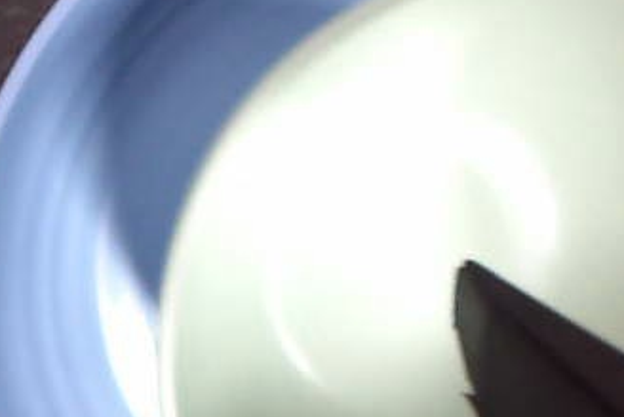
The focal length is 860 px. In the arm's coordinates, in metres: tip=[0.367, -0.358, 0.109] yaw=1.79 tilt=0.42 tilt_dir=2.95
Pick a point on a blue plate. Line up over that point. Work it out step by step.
Blue plate: at (117, 99)
Where the gripper would land: (186, 260)
Offset right in the image ~ -0.008 m
Offset up in the image ~ 0.027 m
Image right, in the arm's axes = (cos(yaw), sin(yaw)) = (cos(1.79), sin(1.79)) = (-0.217, 0.976)
Image up, in the arm's axes = (-sin(yaw), cos(yaw)) = (-0.976, -0.217)
Move = offset right * image right + offset up * image up = -0.008 * (-0.217, 0.976) + 0.027 * (-0.976, -0.217) = (-0.025, -0.014) m
Goal = tip + move = (0.367, -0.358) + (-0.025, -0.014) = (0.342, -0.372) m
Distance to move = sqrt((-0.025)**2 + (-0.014)**2) = 0.029 m
Lined up already (within 0.02 m)? 0.029 >= 0.02, so no
